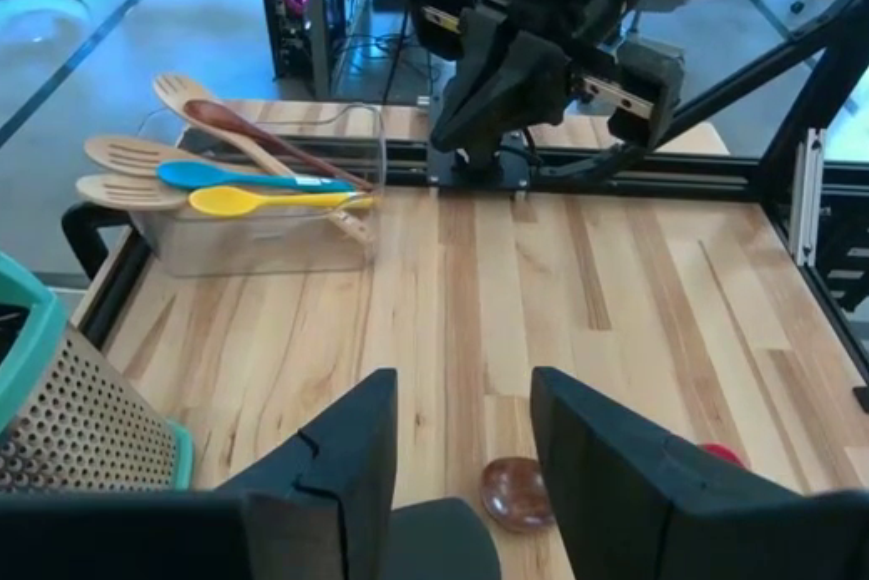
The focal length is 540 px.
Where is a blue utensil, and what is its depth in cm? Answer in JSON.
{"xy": [184, 174], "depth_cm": 51.0}
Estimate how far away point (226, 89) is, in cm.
243.0
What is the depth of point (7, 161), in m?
2.06
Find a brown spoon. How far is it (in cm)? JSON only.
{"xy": [513, 493], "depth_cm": 39.9}
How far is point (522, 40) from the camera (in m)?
0.29
